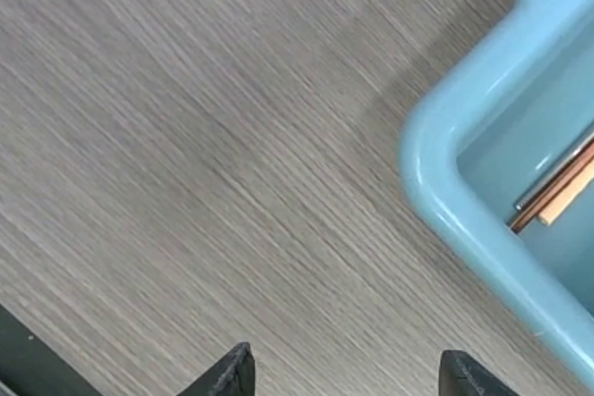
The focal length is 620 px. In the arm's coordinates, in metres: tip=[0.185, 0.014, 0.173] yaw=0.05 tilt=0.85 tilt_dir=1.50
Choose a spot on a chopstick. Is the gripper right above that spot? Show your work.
Chopstick: pixel (548, 200)
Going straight down, the gripper lands at: (310, 311)
Offset right in the picture ≈ 0.121 m
Offset up in the picture ≈ 0.056 m
Picture right, in the arm's axes = (cos(yaw), sin(yaw)) = (cos(0.05), sin(0.05)) = (0.999, 0.050)
Picture up, in the arm's axes = (-sin(yaw), cos(yaw)) = (-0.050, 0.999)
Move = offset right × picture right + offset up × picture up = 0.121 × (0.999, 0.050) + 0.056 × (-0.050, 0.999) = (0.118, 0.062) m
Target = tip + move = (0.185, 0.014) + (0.118, 0.062) = (0.303, 0.076) m
Length of the move = √(0.118² + 0.062²) = 0.133 m
Lined up (within 0.02 m)? 0.133 ≥ 0.02, so no
